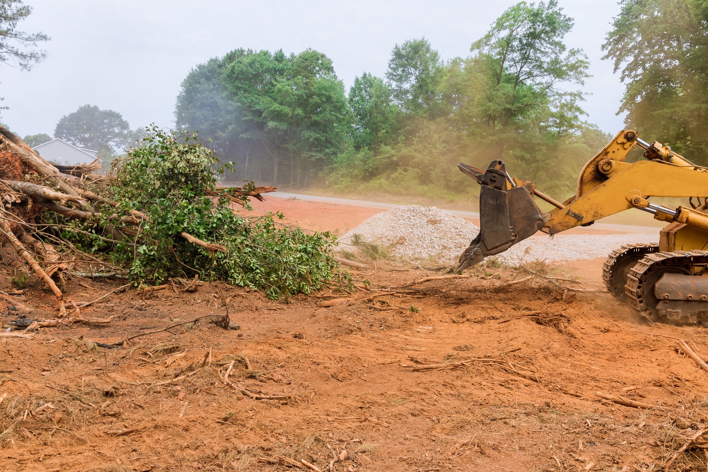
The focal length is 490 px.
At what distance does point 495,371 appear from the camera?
15.0 ft

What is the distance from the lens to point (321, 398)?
3.96 metres

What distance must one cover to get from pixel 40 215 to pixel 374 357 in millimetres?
6818

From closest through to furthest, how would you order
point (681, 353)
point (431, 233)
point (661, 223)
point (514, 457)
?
point (514, 457), point (681, 353), point (431, 233), point (661, 223)

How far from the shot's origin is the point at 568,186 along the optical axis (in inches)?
1030

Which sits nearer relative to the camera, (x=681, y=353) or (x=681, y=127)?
(x=681, y=353)

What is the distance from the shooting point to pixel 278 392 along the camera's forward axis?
4027mm

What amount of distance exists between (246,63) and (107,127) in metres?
38.3

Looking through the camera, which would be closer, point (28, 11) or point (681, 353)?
point (681, 353)

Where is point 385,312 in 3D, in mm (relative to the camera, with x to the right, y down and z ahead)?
(445, 1067, 6773)

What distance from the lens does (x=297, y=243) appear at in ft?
26.2

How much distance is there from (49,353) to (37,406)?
1.29 metres

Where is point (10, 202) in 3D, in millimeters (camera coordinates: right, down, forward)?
(-5373, -516, 7598)

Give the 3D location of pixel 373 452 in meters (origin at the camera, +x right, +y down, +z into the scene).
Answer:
(0.13, 1.38, 3.11)

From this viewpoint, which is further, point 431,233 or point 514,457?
point 431,233

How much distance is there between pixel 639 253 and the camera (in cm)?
743

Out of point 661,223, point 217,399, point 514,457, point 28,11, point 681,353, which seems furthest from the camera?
point 28,11

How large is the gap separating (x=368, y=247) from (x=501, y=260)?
3.13 m

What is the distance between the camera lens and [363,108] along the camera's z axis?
136ft

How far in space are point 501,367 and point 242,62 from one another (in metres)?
41.0

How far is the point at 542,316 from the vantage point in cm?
642

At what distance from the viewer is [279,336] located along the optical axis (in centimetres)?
547

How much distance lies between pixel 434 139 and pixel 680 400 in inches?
1136
